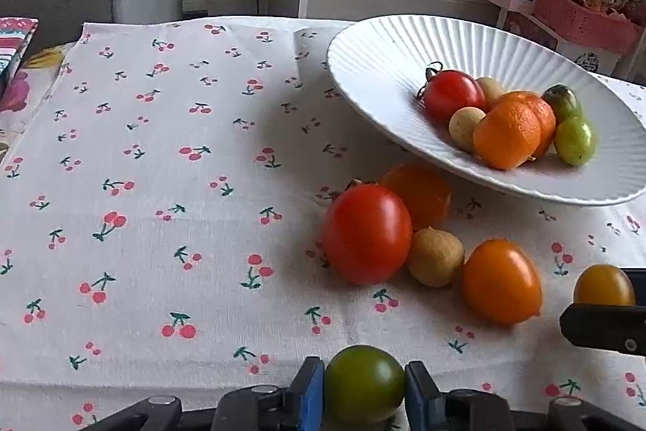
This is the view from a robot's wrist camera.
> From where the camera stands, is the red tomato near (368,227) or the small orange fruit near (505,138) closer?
the red tomato
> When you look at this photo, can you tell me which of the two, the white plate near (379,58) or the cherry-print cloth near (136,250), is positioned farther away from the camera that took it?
the white plate
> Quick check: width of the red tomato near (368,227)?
~3.6 centimeters
